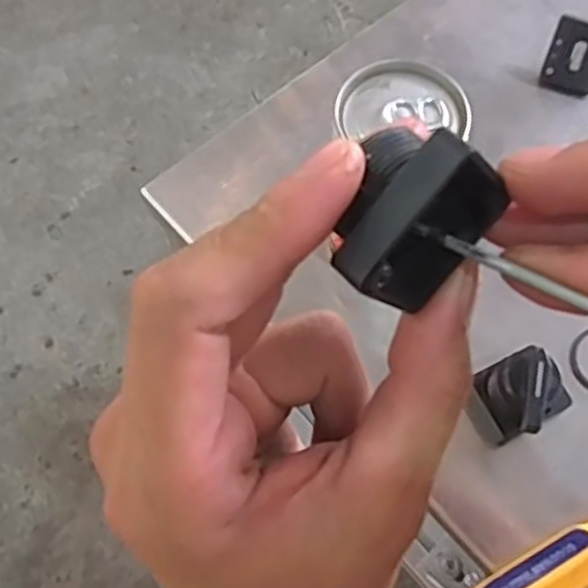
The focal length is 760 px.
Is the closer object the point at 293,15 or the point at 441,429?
the point at 441,429

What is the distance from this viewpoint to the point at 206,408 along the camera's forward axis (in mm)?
150

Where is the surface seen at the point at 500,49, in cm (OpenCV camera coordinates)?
(12.0, -14.3, 43.5)

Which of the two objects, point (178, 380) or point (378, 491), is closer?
point (178, 380)

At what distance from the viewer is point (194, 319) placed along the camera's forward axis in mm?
143

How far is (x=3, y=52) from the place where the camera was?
36.76 inches

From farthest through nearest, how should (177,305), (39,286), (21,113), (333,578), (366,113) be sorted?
(21,113), (39,286), (366,113), (333,578), (177,305)

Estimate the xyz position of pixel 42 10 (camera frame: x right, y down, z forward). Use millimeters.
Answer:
(-317, -357, 960)

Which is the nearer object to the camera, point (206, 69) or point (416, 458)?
point (416, 458)

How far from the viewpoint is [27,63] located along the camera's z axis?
0.924 meters

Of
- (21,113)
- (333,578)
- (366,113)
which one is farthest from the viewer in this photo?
(21,113)

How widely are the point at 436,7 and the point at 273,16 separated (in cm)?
53.0

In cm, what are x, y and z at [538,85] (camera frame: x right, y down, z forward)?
(13.9, -11.8, 42.3)

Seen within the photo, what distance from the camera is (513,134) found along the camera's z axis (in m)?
0.413

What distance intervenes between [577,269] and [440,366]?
3.7 cm

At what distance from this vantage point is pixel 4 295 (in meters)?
0.792

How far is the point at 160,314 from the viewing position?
0.470ft

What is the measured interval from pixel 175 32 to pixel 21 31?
191 millimetres

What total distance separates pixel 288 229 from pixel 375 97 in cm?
16.4

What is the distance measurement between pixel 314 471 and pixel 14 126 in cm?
81.3

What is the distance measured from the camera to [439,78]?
295 millimetres

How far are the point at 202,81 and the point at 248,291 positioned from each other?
79.8 centimetres

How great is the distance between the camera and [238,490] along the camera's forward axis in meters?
0.159
